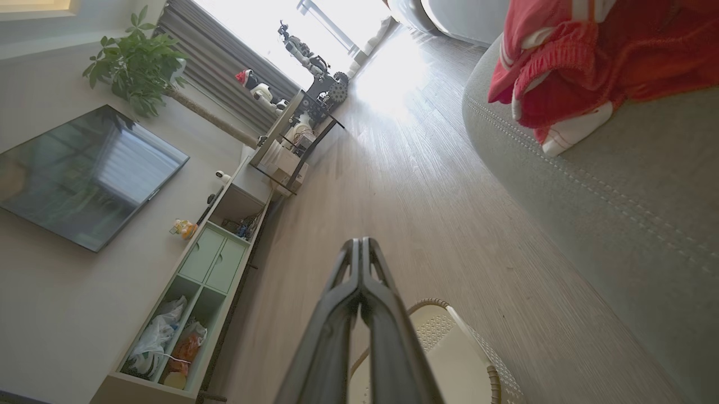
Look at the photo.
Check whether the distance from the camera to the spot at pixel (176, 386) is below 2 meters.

yes

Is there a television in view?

yes

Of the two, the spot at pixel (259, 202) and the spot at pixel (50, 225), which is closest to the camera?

the spot at pixel (50, 225)

